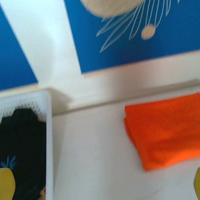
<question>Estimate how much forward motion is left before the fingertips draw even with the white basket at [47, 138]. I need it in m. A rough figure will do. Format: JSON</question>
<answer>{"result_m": 0.28}</answer>
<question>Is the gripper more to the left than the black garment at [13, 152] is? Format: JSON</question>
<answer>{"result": false}</answer>
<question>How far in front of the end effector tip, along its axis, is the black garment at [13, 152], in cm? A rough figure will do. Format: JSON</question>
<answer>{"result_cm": 29}</answer>
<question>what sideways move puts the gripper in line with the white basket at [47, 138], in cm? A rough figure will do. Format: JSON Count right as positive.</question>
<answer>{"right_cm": -13}</answer>
